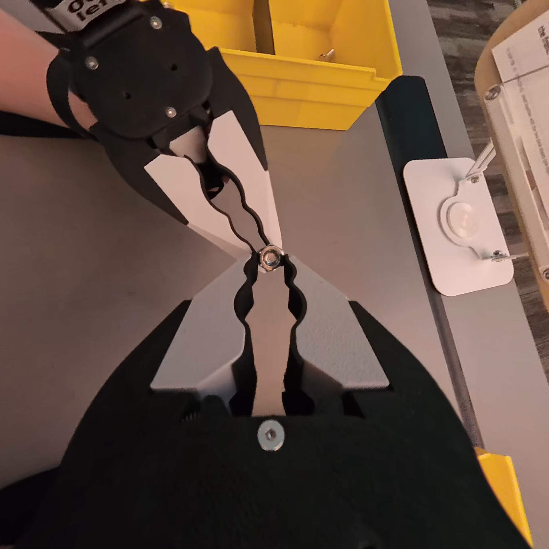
Check the photo: how much farther is the surface at 473,141 than the surface at 195,488? Use metres. Answer in a sentence.
=> The depth gap between the surface at 195,488 and the farther surface at 473,141 is 1.428 metres.
What's the camera depth reading for the surface at 425,432? Use metres. Answer in a sentence.
=> The depth at the surface at 425,432 is 0.054 metres.
What's the camera depth reading for the surface at 81,267? Use metres. Answer in a sentence.
=> Seen from the camera, the surface at 81,267 lies at a depth of 0.257 metres.
Can you tell how far the surface at 73,375 is from the camera? Use metres. Answer in a sentence.
=> The surface at 73,375 sits 0.239 metres from the camera.
What depth does the camera see the surface at 48,331 at? Use metres. Answer in a sentence.
=> The z-distance from the camera to the surface at 48,331 is 0.241 metres.
Quick one: depth of the surface at 176,70? Use metres. Answer in a sentence.
=> The range from the camera to the surface at 176,70 is 0.130 metres.
How far is the surface at 73,375 to the surface at 48,331? Use metres. Answer in a sentence.
=> In the real scene, the surface at 73,375 and the surface at 48,331 are separated by 0.052 metres, point to point.
